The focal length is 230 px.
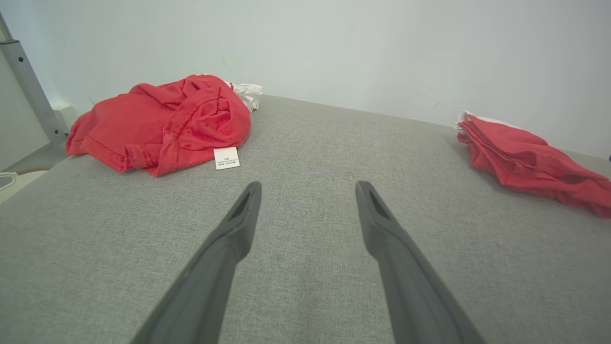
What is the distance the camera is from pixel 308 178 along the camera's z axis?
262 millimetres

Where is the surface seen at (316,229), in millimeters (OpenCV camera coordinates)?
(9, 44, 215)

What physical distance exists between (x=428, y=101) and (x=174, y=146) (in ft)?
2.063

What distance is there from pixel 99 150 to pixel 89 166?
0.129ft

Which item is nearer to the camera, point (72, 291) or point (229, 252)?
point (229, 252)

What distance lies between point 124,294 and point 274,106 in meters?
0.351

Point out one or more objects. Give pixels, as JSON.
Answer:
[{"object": "grey metal post", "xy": [28, 86]}]

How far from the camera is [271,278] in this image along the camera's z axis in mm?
182

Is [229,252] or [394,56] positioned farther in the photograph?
[394,56]

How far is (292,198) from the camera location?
239 millimetres

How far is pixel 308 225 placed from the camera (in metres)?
0.218

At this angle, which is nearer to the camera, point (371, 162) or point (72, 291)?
point (72, 291)

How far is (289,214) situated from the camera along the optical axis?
0.224m

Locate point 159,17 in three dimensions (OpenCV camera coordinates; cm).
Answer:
(-38.1, -42.4, 57.3)

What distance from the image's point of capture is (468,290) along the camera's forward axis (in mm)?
190

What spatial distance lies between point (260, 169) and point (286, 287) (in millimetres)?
136

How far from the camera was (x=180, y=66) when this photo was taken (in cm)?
63.8

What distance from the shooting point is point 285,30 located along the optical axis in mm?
566
